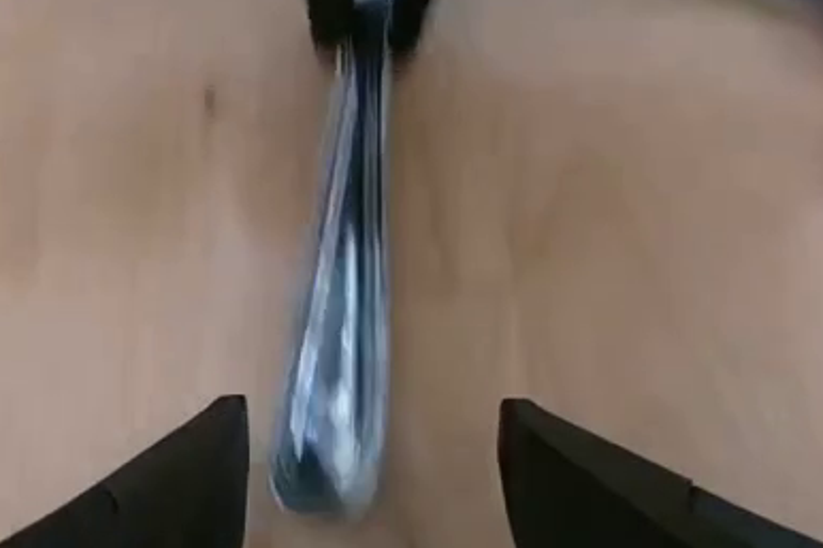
[INFO] the slim utensil handle at pixel (340, 323) camera distance: 125 millimetres
[INFO] pre-approach gripper alignment for the slim utensil handle at pixel (340, 323): Left by 7 millimetres / up by 10 millimetres
